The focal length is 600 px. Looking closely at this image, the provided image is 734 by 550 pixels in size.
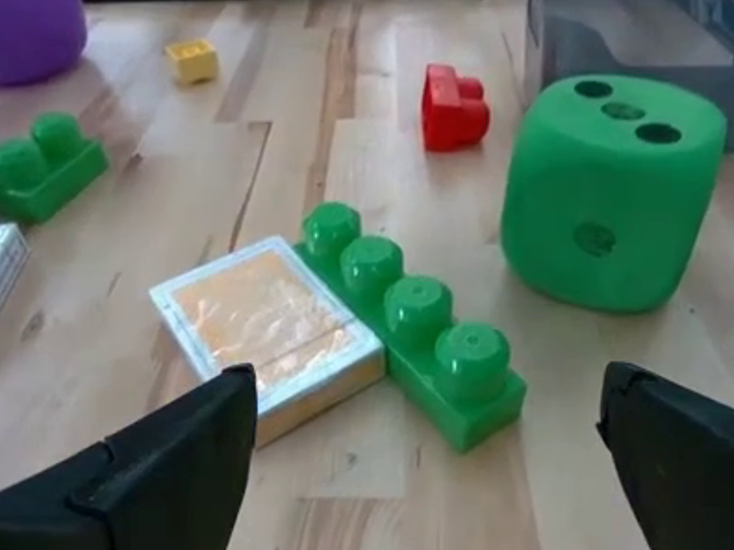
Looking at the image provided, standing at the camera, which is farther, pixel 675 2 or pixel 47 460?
pixel 675 2

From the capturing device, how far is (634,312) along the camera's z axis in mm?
265

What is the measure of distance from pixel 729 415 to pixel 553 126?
178 mm

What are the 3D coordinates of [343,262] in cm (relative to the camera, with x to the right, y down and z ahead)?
(-0.9, -0.5, 25.2)

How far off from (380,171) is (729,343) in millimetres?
210

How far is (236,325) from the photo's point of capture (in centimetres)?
24.7

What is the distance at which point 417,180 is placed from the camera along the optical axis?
35.9 centimetres

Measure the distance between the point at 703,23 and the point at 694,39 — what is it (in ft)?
0.04

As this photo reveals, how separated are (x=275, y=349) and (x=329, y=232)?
0.06 m

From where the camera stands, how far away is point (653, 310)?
27.0 cm

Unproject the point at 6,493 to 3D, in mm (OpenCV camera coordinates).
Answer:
(-38, 23, 63)

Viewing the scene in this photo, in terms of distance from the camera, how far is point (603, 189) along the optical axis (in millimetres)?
231

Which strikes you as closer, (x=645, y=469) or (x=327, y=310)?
(x=645, y=469)

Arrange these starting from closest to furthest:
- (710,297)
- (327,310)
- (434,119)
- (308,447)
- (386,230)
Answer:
(308,447) < (327,310) < (710,297) < (386,230) < (434,119)

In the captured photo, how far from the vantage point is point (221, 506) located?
0.288ft

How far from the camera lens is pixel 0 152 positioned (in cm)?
33.0

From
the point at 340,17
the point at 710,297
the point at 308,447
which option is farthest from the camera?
the point at 340,17

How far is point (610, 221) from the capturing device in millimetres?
237

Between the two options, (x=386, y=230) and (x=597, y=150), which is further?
(x=386, y=230)

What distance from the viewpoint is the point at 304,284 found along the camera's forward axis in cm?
26.1

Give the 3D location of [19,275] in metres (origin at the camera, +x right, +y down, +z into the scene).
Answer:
(-0.177, 0.000, 0.309)

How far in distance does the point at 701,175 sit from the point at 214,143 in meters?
0.30

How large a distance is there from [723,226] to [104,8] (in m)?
0.61
